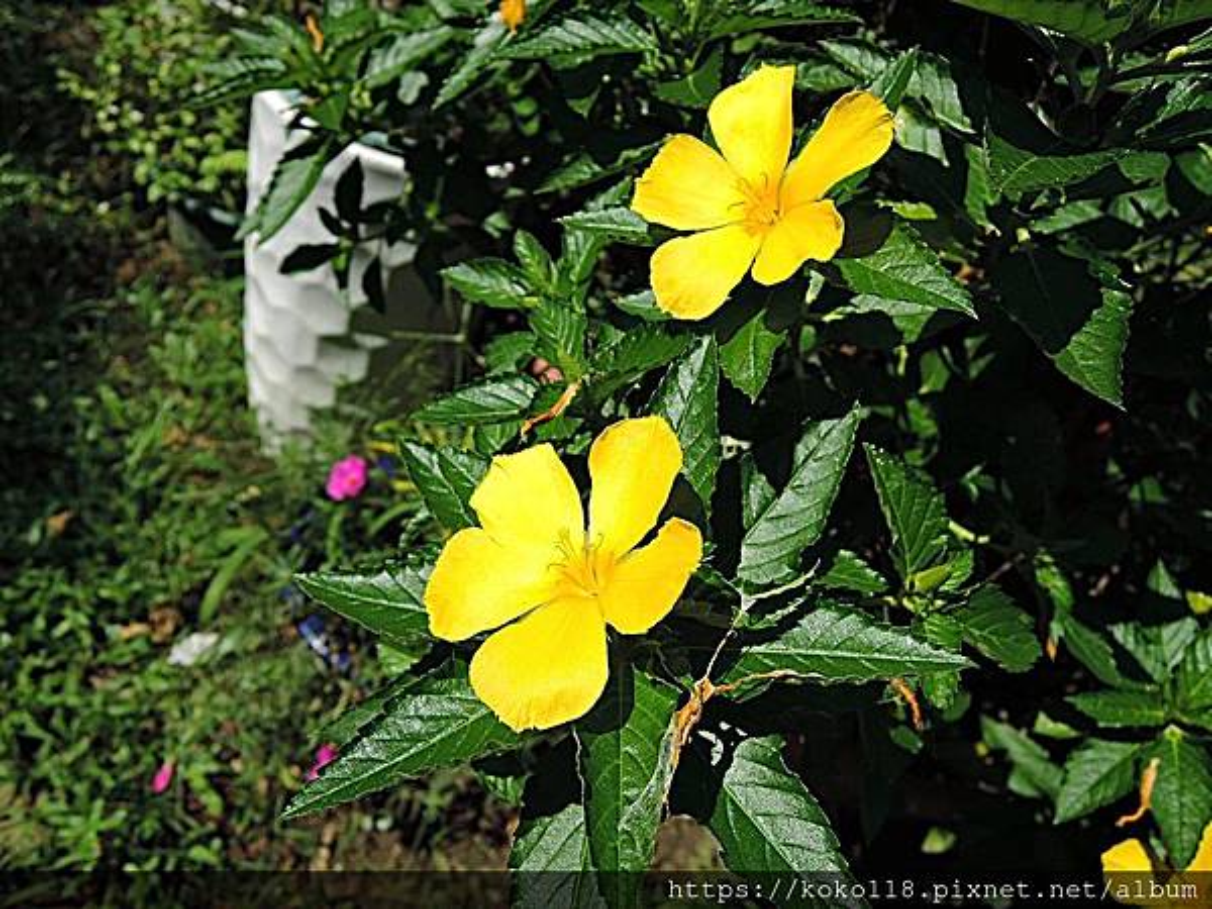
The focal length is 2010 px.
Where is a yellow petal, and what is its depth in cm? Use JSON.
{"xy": [544, 665], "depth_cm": 35.1}
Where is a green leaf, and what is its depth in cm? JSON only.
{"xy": [841, 649], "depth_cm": 36.3}
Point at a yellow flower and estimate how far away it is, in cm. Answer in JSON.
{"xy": [562, 570], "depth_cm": 36.6}
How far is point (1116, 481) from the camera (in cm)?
53.8
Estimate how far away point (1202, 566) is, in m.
0.54
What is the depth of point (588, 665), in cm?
34.8
